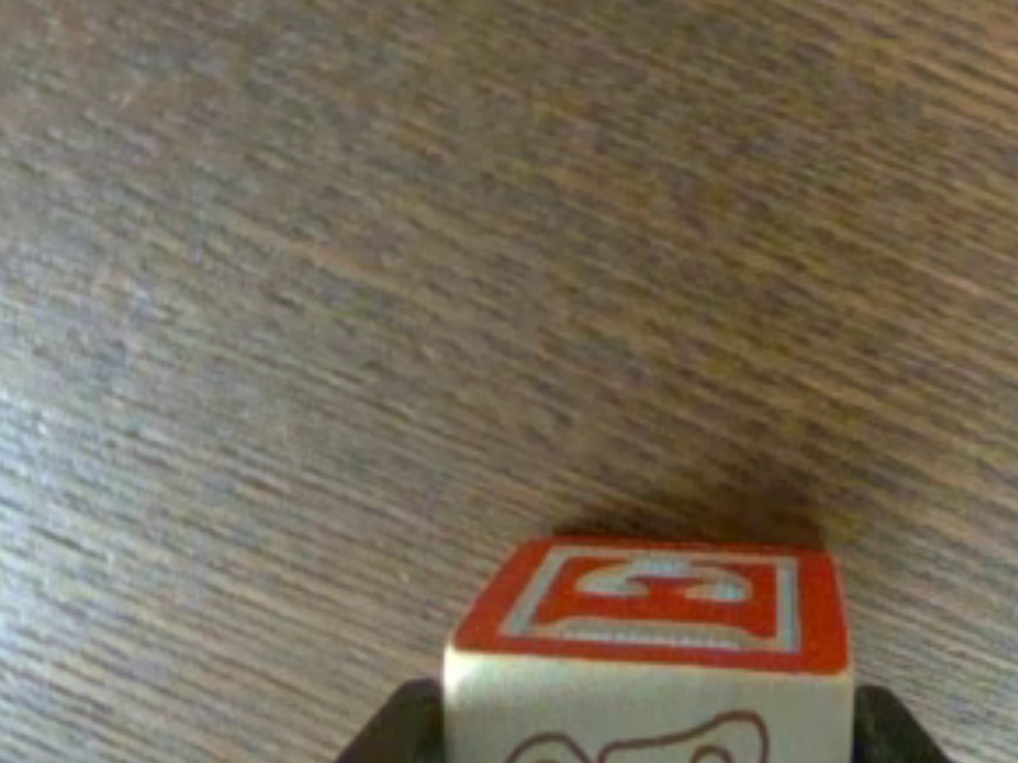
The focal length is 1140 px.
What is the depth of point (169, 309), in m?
0.116
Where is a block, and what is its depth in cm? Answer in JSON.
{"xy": [645, 677], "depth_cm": 8.3}
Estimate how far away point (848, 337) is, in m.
0.107
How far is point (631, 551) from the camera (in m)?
0.108
